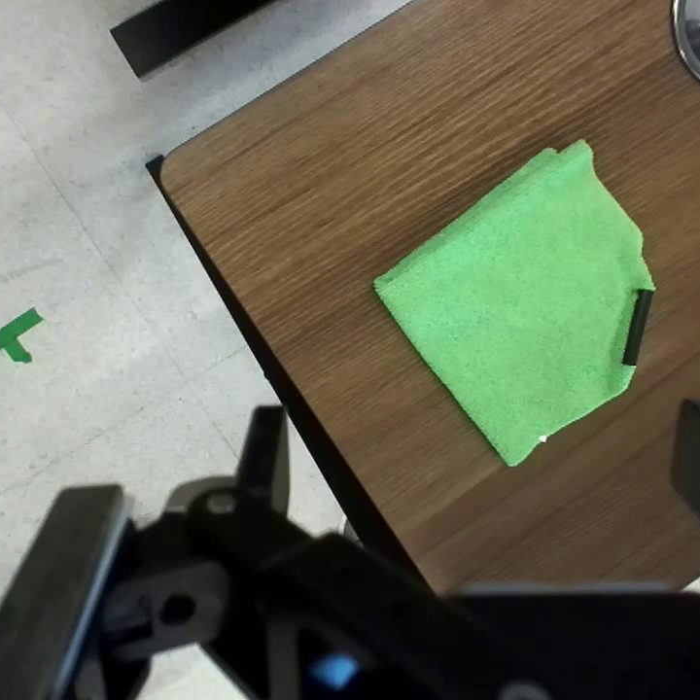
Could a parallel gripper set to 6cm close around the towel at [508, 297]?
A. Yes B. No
B. No

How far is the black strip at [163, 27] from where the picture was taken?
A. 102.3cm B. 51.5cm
A. 102.3cm

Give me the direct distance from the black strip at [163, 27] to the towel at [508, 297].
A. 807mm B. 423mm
A. 807mm

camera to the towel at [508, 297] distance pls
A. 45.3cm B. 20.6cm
A. 45.3cm

